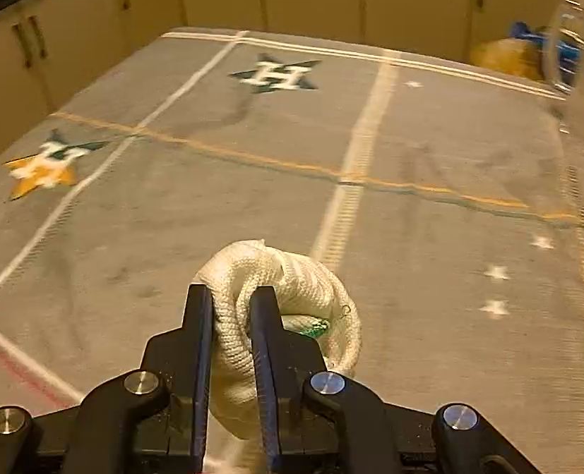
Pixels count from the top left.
1. camera-to-spot at column 512, row 192 minus camera-to-spot at column 495, row 288 in mm? A rough figure will do. Number only.
63
2. How far is the spot at column 45, row 41 from me, looking through this camera in mm? A rough figure will do. Number only.
959
3. Estimate how far from the lens the spot at column 195, row 12 is. Measure in mm. A rough figure will do. Number only.
1516
4. Is the spot at column 222, row 59 or is the spot at column 473, row 160 the farther one from the camera?
spot at column 222, row 59
5. How far from the spot at column 512, row 192 is the spot at column 226, row 159 in mm? A rough figure will do. Number only.
252
